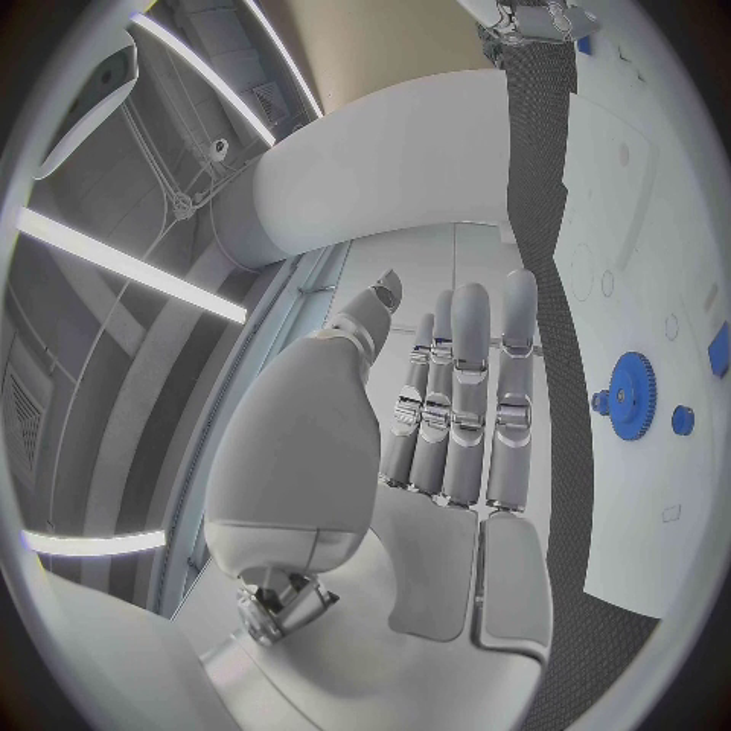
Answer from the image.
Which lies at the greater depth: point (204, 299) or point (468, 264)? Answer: point (468, 264)
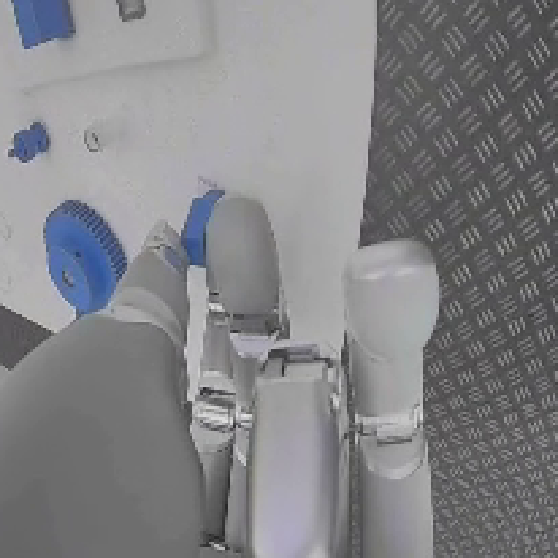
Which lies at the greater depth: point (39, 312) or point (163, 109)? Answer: point (39, 312)
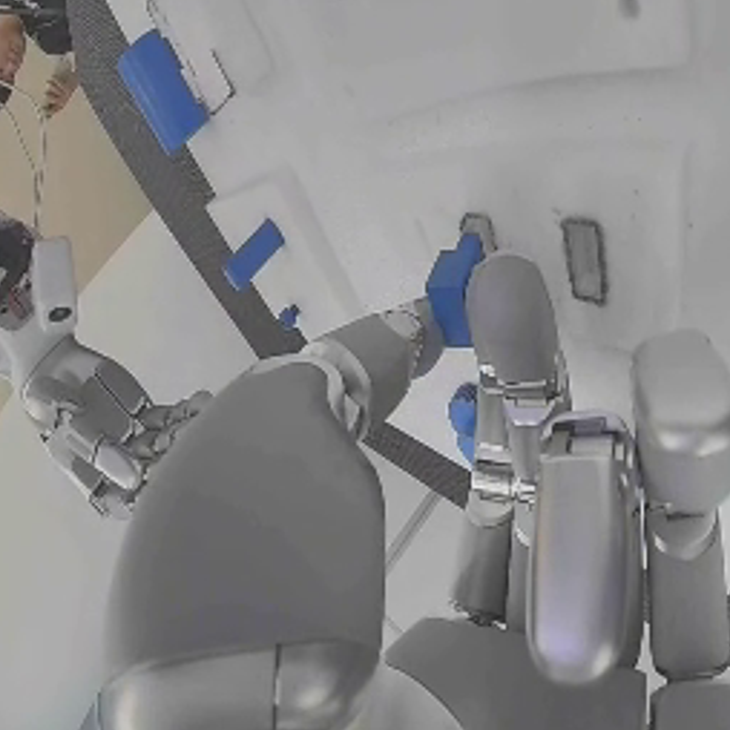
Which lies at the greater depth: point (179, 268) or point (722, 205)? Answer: point (179, 268)
